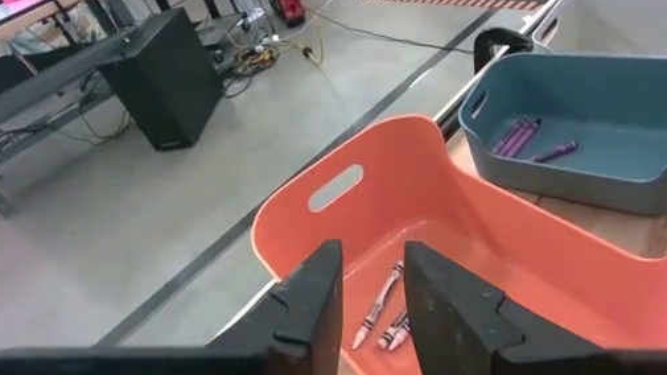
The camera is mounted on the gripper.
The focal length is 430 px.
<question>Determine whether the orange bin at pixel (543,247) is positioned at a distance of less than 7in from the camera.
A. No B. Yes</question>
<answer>A</answer>
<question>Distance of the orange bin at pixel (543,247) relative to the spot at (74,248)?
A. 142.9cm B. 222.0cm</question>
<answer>B</answer>
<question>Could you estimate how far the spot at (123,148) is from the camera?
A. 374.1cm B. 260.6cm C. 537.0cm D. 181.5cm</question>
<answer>B</answer>
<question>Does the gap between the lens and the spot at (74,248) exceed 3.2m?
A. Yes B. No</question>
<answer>B</answer>
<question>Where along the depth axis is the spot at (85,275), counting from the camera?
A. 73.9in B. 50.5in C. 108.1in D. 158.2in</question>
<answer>A</answer>
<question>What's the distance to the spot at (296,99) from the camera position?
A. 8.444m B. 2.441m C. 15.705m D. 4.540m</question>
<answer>B</answer>
